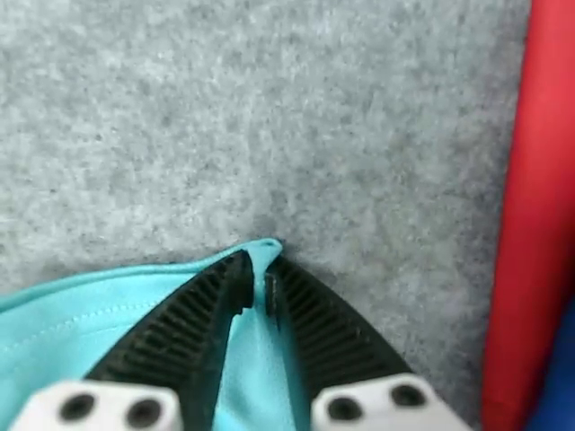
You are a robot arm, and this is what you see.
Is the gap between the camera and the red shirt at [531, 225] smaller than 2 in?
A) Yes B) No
B) No
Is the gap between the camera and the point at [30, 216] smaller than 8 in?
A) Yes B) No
A) Yes
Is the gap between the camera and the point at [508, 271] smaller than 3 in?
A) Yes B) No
B) No
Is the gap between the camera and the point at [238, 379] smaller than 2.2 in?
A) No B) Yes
A) No
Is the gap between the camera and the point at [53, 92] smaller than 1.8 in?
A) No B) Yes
A) No
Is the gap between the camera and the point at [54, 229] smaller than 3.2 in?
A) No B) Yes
A) No
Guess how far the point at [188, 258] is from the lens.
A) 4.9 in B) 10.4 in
A) 4.9 in
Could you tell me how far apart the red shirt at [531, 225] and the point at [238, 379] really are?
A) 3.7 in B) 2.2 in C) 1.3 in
A) 3.7 in
